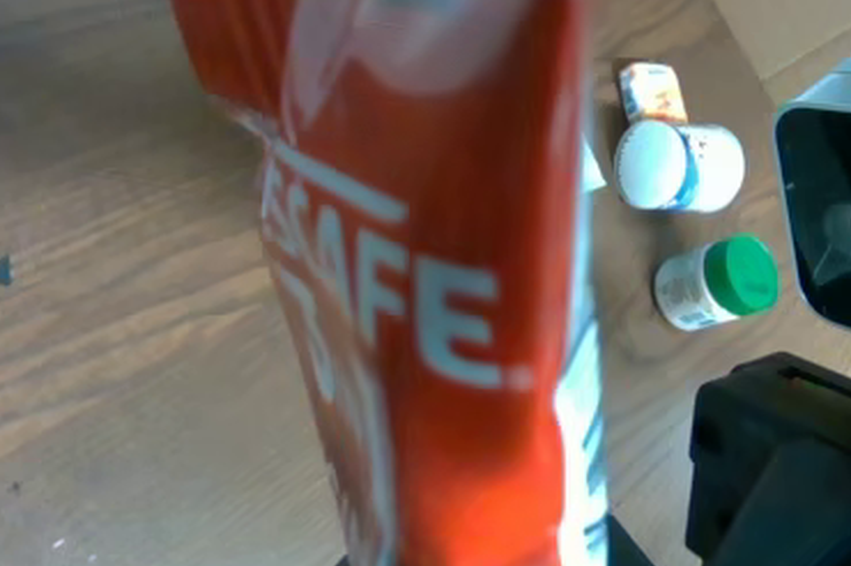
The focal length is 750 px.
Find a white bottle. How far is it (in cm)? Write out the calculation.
Location: (679, 159)
Opposite edges: (615, 162), (743, 171)
Size in pixels = sqrt((743 - 615)**2 + (171 - 162)**2) = 128 px
Actual size ~ 11.1 cm
Depth = focal length * actual size / size in pixels = 750 * 11.1 / 128 = 65.0 cm
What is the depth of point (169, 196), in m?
0.453
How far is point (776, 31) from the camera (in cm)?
81.4
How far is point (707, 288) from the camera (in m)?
0.613
